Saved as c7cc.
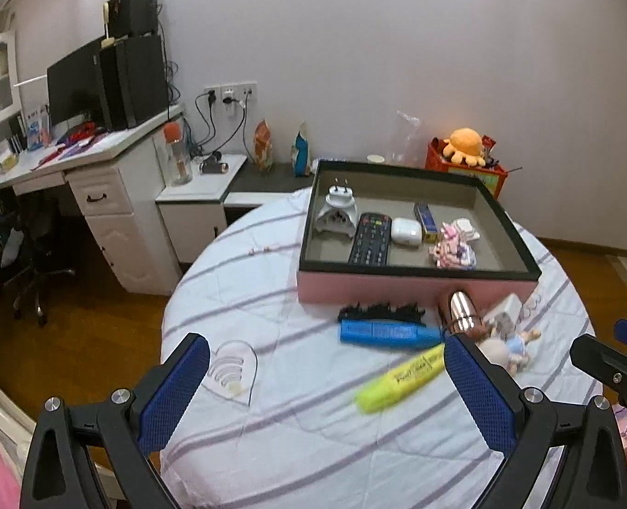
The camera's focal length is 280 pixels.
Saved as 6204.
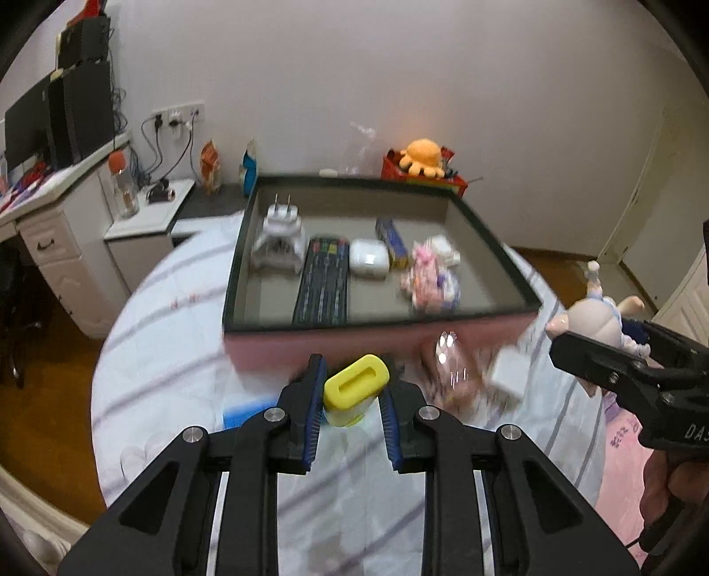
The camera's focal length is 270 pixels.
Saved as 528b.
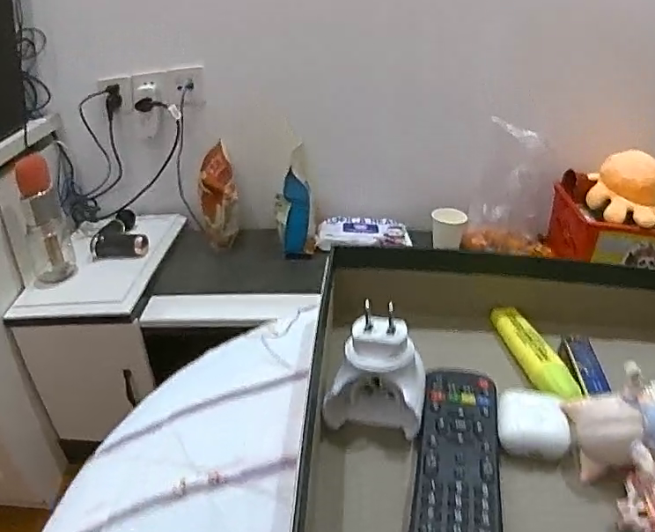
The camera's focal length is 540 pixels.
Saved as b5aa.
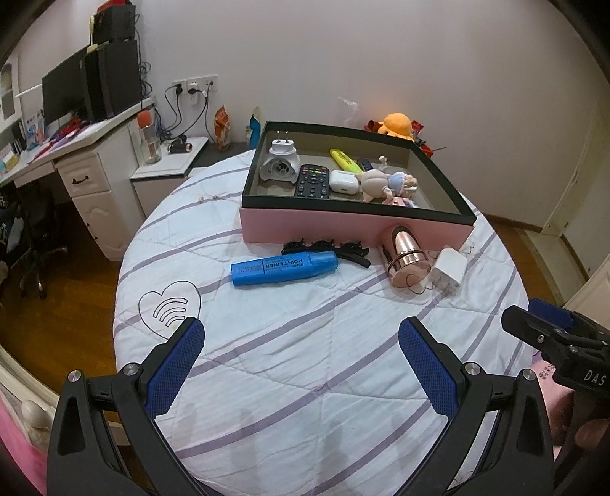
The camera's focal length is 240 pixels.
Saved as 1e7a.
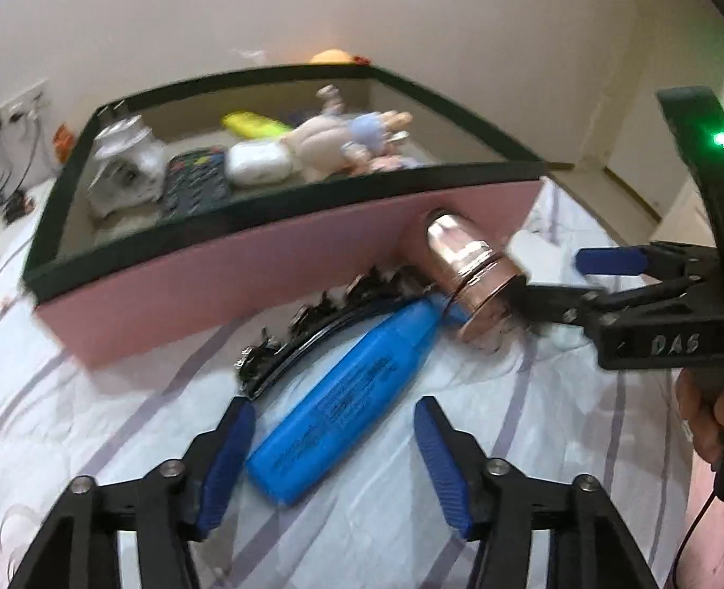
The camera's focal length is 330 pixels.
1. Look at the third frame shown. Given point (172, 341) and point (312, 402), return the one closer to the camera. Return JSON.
{"estimate": "point (312, 402)"}
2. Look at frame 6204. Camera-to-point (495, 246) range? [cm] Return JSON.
{"estimate_cm": 28.6}
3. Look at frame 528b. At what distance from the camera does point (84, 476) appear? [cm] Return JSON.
{"estimate_cm": 27.5}
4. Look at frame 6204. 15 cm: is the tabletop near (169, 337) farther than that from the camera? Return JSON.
{"estimate": true}
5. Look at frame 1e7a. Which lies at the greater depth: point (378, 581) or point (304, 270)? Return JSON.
{"estimate": "point (304, 270)"}
